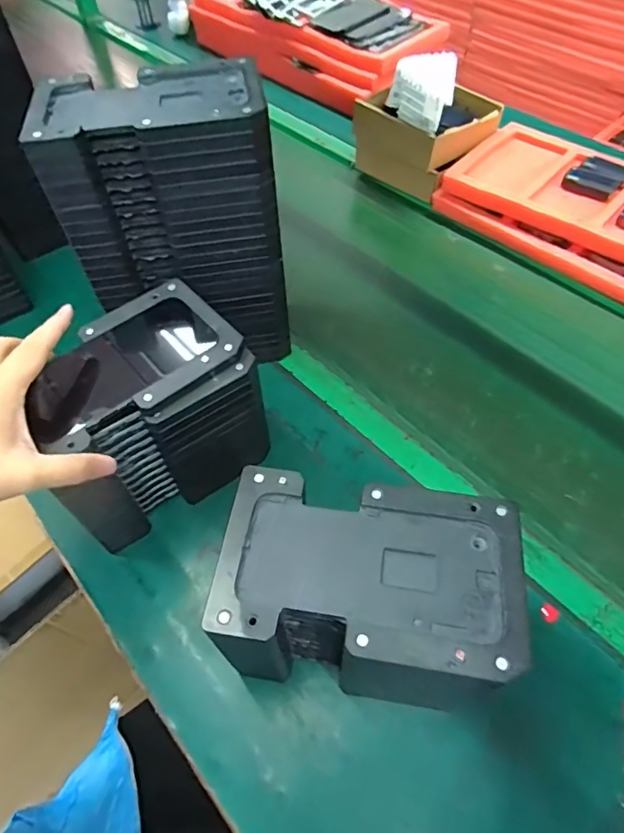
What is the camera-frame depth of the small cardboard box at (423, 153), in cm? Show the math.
Opposite edges: (353, 123), (499, 123)
True span across the view ≈ 23.4 cm
Span in the image = 499 - 353 = 146 px
Focal length ≈ 500 px
Distance = focal length × true span / span in the image = 500 × 23.4 / 146 = 80.1 cm
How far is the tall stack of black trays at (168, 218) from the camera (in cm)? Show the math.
Opposite edges: (252, 64), (254, 356)
True span across the view ≈ 30.0 cm
Span in the image = √((254 - 252)² + (356 - 64)²) = 292 px
Distance = focal length × true span / span in the image = 500 × 30.0 / 292 = 51.4 cm
